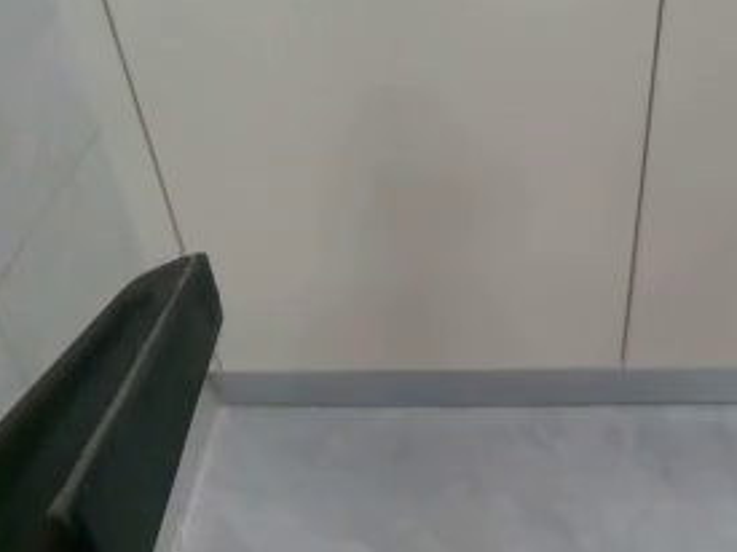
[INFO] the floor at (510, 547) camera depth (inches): 32.0
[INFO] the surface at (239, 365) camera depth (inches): 33.4
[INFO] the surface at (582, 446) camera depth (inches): 34.5
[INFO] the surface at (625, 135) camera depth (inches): 25.8
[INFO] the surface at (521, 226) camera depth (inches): 28.3
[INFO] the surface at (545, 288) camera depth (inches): 29.8
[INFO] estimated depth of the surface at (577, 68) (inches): 24.6
